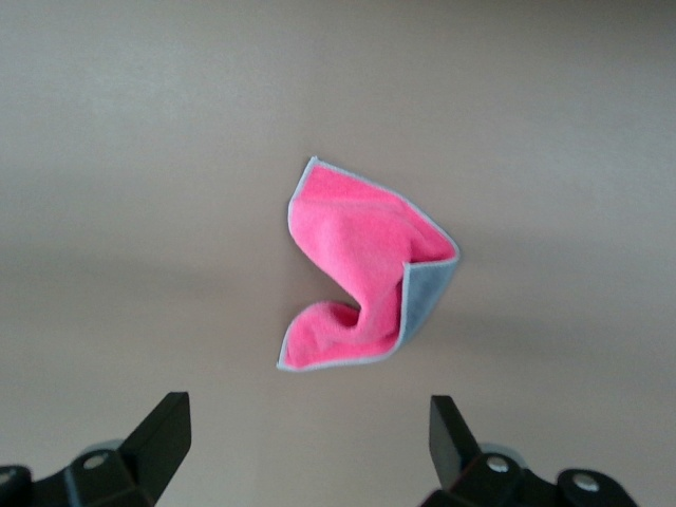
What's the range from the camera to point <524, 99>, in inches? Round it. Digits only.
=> 15
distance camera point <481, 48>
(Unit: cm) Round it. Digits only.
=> 37
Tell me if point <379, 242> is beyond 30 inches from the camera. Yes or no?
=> no
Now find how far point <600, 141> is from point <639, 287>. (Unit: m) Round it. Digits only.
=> 0.16
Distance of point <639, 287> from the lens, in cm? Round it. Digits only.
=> 42
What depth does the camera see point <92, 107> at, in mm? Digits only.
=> 386
